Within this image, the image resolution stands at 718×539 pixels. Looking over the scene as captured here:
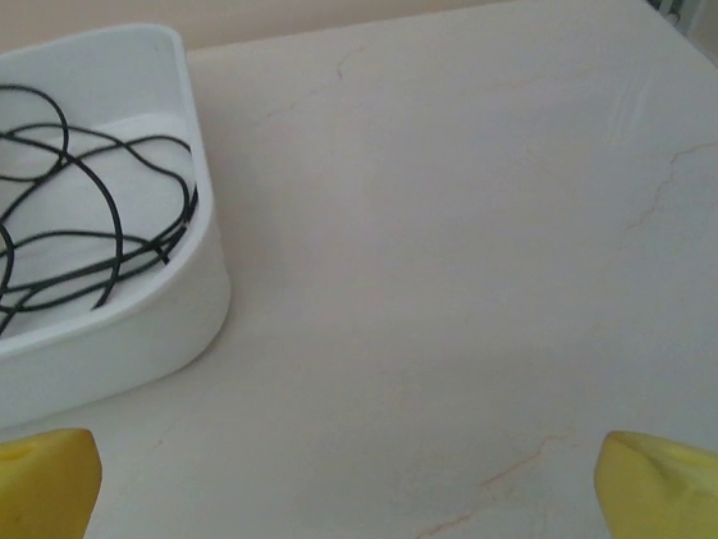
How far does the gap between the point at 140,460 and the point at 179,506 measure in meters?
0.027

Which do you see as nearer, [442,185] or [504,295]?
[504,295]

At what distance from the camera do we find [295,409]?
0.205 metres

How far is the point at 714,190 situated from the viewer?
0.859ft

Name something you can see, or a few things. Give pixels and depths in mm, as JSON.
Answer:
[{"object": "white bin", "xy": [126, 342], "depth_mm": 179}]

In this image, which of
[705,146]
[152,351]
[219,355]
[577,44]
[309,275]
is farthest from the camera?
[577,44]

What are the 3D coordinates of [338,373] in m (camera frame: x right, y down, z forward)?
(-0.009, 0.044, 0.214)

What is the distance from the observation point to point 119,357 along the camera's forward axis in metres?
0.186

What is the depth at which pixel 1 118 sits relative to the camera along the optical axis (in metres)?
0.317

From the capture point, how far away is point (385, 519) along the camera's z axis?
0.573 ft

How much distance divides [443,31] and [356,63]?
0.256ft

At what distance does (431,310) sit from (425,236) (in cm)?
4.7

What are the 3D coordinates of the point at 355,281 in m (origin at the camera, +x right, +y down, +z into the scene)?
(-0.002, 0.006, 0.245)

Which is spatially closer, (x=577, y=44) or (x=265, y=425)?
(x=265, y=425)

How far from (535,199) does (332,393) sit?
15.1 cm

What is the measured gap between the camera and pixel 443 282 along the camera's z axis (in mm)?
240

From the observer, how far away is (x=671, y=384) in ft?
0.647

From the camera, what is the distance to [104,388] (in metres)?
0.200
